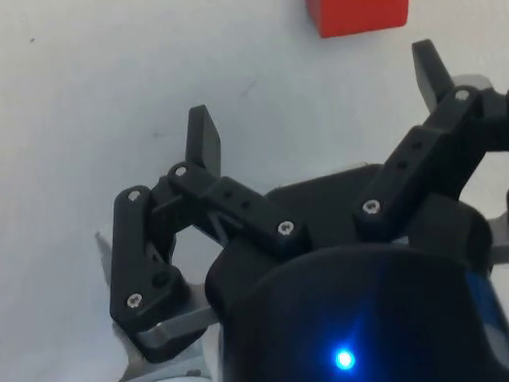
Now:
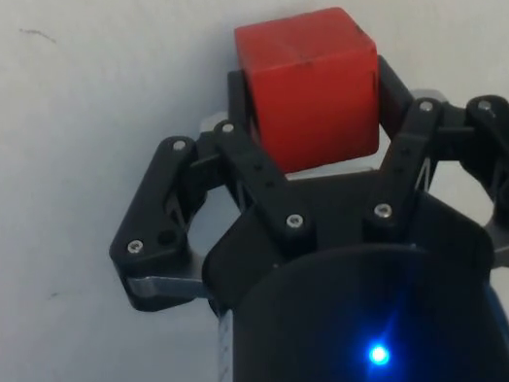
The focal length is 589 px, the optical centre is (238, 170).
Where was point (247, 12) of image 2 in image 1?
out of view
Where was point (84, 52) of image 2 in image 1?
out of view
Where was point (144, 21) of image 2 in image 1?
out of view
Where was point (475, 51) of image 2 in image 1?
out of view
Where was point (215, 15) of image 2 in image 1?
out of view
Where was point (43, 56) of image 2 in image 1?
out of view
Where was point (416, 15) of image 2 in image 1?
out of view
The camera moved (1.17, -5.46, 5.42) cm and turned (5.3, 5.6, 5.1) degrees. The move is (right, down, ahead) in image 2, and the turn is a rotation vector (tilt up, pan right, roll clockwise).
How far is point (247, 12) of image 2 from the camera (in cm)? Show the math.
Match in image 1: out of view, so can't triangulate
Estimated depth: about 29.6 cm
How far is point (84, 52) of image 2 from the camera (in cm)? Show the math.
Match in image 1: out of view, so can't triangulate
Estimated depth: about 28.8 cm
